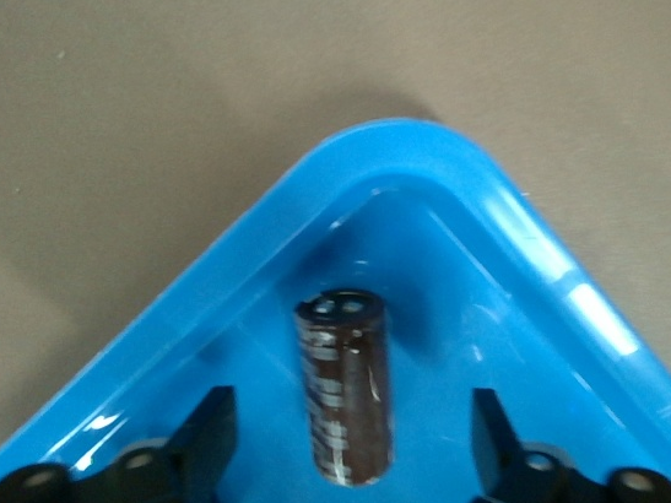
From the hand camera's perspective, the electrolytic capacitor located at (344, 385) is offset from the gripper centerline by 16 millimeters up.
